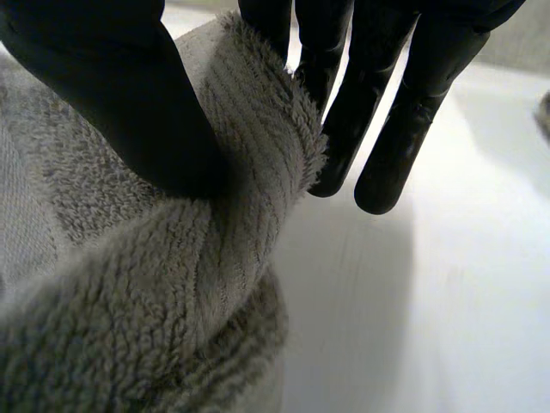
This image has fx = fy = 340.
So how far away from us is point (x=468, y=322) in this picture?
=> 5 in.
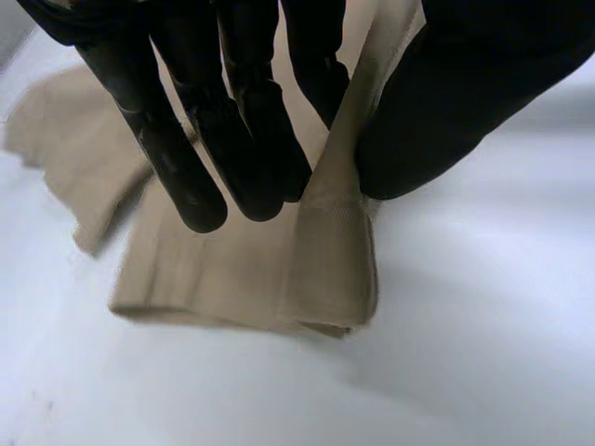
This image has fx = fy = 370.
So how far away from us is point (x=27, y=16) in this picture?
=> 27 in.
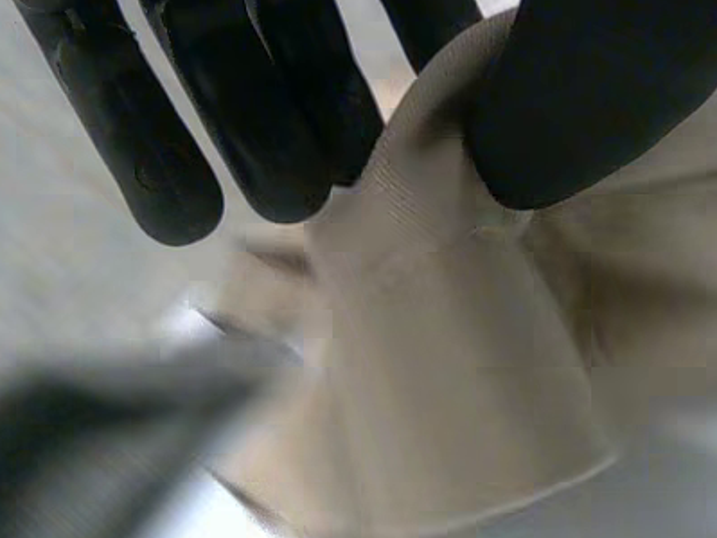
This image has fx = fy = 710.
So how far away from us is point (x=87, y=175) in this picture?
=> 23 in.
